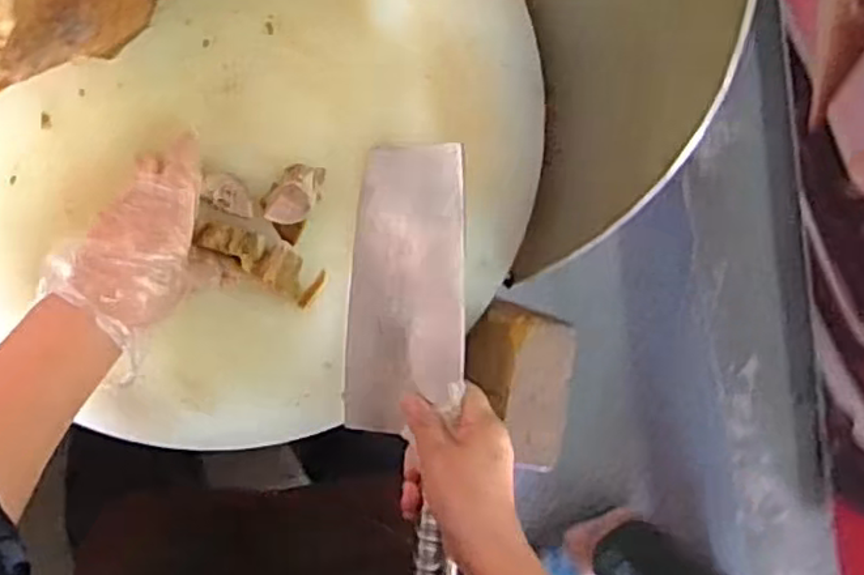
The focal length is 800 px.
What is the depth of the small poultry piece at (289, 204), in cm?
57.8
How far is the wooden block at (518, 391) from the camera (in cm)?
58.2
